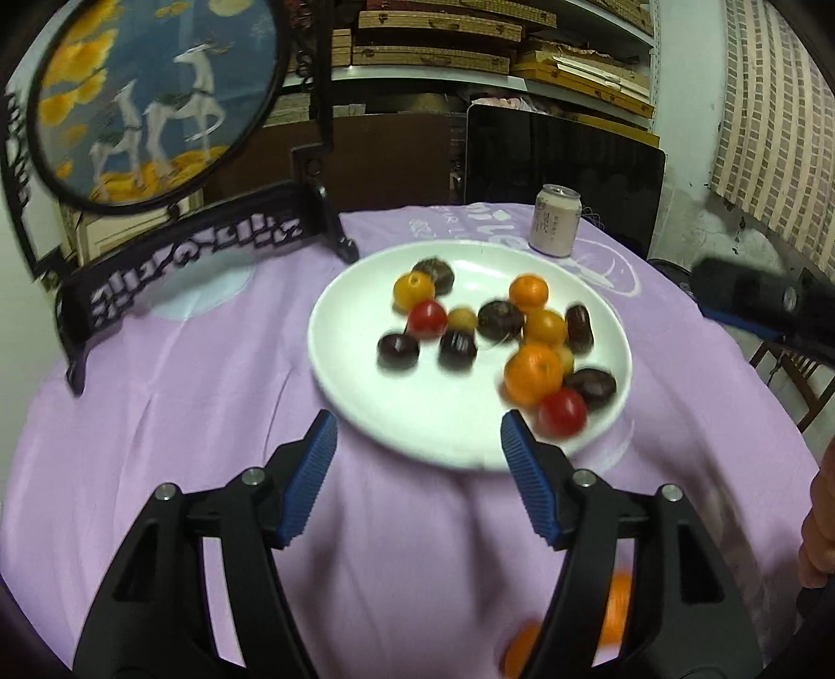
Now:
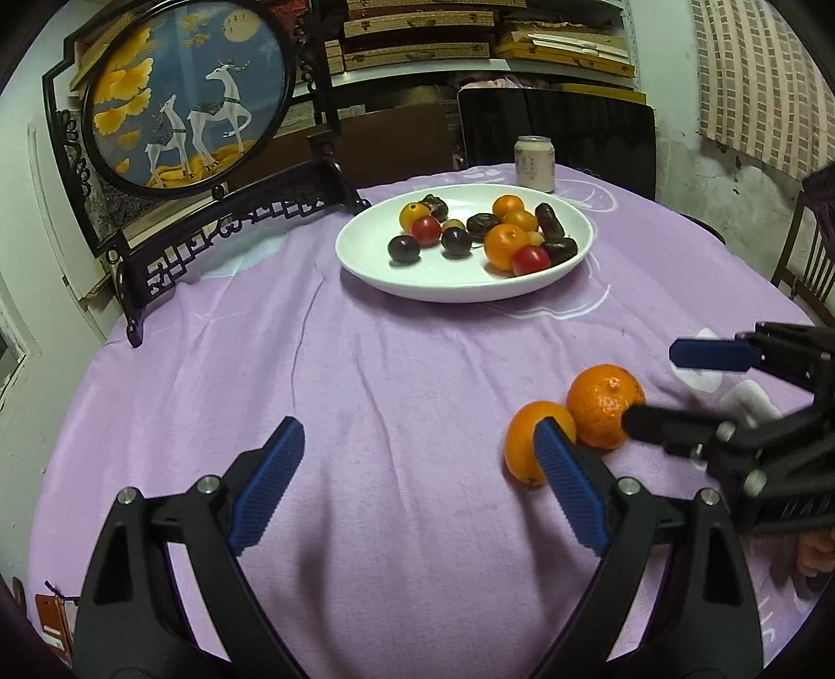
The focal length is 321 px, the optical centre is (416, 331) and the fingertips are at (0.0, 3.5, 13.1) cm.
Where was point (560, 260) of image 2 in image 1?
[595, 406]
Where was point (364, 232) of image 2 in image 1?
[345, 310]
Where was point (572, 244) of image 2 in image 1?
[612, 386]
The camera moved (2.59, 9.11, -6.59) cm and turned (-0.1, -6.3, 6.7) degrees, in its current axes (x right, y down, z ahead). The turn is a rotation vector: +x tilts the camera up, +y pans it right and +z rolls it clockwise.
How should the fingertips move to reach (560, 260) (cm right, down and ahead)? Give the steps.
In image 1: (595, 406)
Lens distortion: too large to triangulate
Estimated depth ~ 23.2 cm
Right of the camera ~ 11.4 cm
Down from the camera ~ -5.6 cm
From the fingertips = (right, down, depth) - fingertips = (11.4, -5.6, 23.2) - (0.0, 3.5, 13.1) = (11.4, -9.1, 10.1) cm
Would closing now pinch that exact spot? no
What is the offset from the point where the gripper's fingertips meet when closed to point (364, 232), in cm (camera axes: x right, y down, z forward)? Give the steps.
In image 1: (345, 310)
Lens distortion: small
Without the rotation = (345, 310) rotated by (0.1, 6.3, -6.7) degrees = (379, 316)
Shift in y = 316 - 232 = 84 px
Pixels from centre = 316 - 331 = -15 px
Depth = (focal length * move down - pixels from centre * move ahead) / shift = (321 * 9.11 - (-15) * (-6.59)) / 84 = (2924.31 - 98.85) / 84 = 2825.46 / 84 = 33.6 cm
Right of the camera ~ -5.8 cm
Down from the camera ~ -10.8 cm
From the fingertips = (right, down, depth) - fingertips = (-5.8, -10.8, 33.6) - (0.0, 3.5, 13.1) = (-5.8, -14.3, 20.5) cm
Would closing now pinch that exact spot? no
